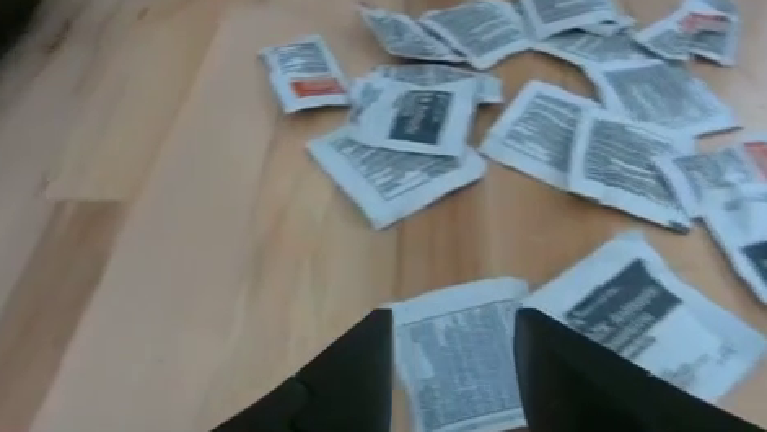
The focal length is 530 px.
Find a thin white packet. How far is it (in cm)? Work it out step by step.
Location: (305, 75)
Edges: (272, 85), (340, 67)
Span in the image = √((340 − 272)² + (85 − 67)²) = 70 px
Real span ≈ 3.4 cm
Distance = focal length × real span ÷ span in the image = 530 × 3.4 ÷ 70 = 25.7 cm
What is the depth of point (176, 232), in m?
0.186
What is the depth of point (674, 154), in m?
0.203
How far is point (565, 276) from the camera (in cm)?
17.1
